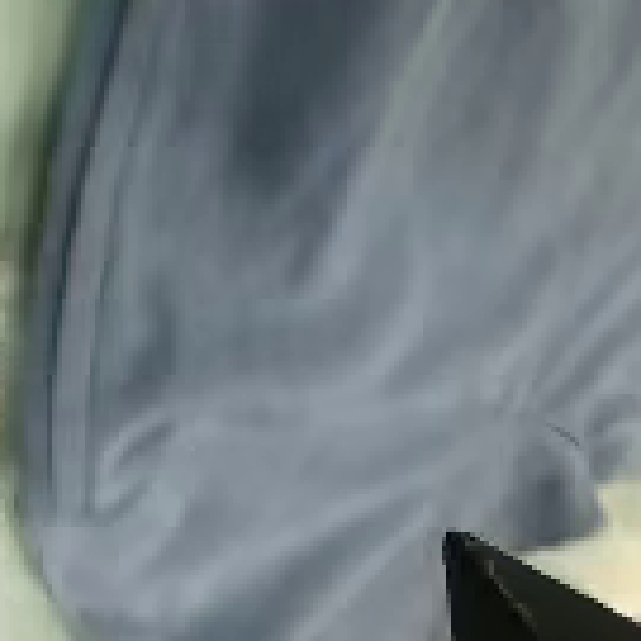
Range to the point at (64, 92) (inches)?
6.2

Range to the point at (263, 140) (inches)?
7.4

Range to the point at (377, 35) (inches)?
7.6

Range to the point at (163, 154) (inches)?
6.9

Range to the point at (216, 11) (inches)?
6.5

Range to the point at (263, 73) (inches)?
7.1

